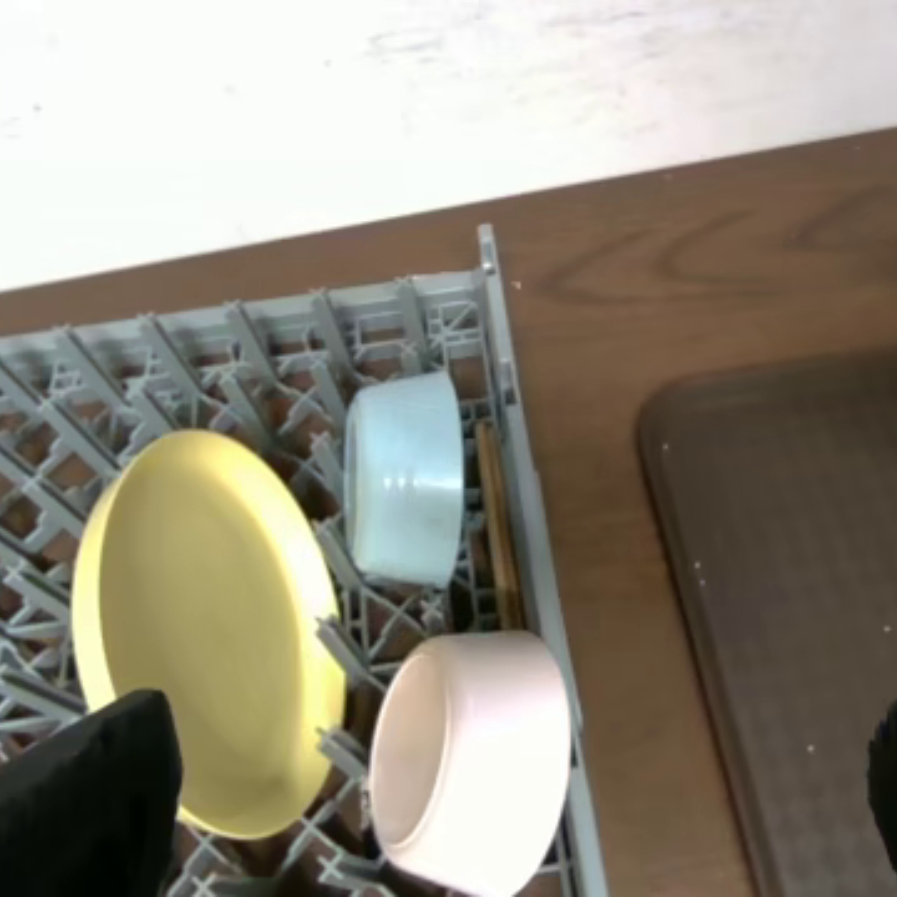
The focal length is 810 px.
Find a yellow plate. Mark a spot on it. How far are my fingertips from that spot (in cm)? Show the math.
Where the fingertips would meet: at (518, 736), depth ≈ 9.5 cm
Yellow plate: at (203, 586), depth ≈ 38.9 cm
Forward = object depth − fingertip depth = 38.9 − 9.5 = 29.4 cm
Right of the fingertips ≈ -15.5 cm
Down from the fingertips ≈ 3.2 cm
Distance = √(forward² + right² + down²) = √(29.4² + (-15.5)² + 3.2²) = 33.4 cm
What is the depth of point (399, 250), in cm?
63.7
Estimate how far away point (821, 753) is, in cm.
43.5
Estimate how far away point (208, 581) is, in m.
0.394
